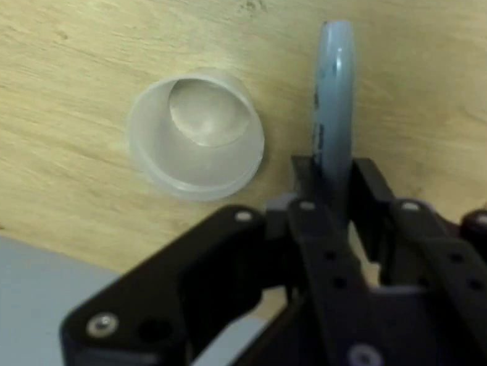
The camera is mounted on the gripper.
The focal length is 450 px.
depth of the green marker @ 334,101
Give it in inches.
I'd say 6.1 inches.
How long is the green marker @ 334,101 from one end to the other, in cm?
My estimate is 5.9 centimeters.
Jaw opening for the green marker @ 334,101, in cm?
That'd be about 1.3 centimeters.
